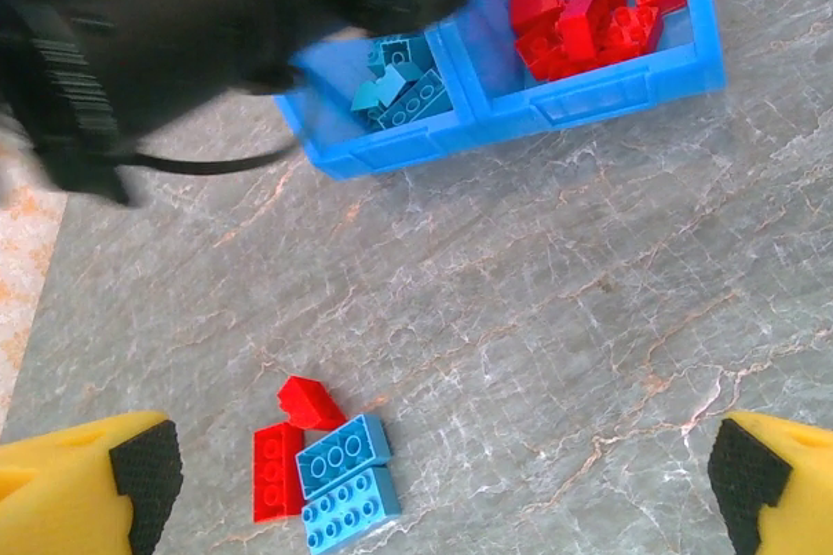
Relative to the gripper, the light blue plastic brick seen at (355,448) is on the left.
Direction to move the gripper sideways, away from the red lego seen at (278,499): right.
